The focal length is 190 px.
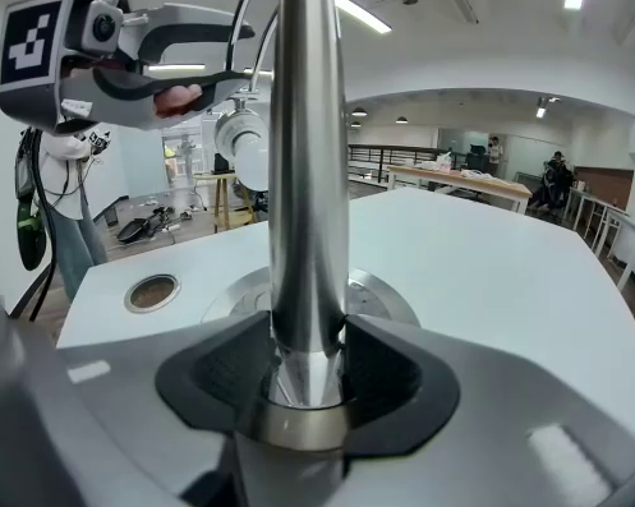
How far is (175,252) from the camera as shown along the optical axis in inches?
10.08

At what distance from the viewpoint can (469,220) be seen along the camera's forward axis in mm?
397

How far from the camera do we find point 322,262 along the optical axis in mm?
86

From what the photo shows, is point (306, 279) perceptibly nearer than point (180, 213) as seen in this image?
Yes

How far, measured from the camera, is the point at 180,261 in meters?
0.240

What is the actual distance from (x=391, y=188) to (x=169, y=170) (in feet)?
16.992

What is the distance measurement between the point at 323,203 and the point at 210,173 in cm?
182.5

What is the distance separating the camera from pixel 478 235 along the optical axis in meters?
0.326

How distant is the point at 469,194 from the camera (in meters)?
3.525

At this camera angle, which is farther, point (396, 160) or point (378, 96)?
point (396, 160)

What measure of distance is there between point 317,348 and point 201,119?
590.0 cm

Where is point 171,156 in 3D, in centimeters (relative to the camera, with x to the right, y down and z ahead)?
(-373.2, -233.9, 370.8)

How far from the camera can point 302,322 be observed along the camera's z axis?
0.093 metres

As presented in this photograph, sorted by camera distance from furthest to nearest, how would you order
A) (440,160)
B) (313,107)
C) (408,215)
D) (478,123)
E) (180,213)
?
1. (478,123)
2. (180,213)
3. (440,160)
4. (408,215)
5. (313,107)

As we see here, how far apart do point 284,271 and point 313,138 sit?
60mm

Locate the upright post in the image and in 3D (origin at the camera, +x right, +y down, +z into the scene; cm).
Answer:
(307, 155), at (-0.4, -4.0, 7.0)

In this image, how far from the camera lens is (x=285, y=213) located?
8.0 cm

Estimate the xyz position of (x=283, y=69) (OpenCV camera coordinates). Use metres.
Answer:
(-0.015, -0.080, 0.060)
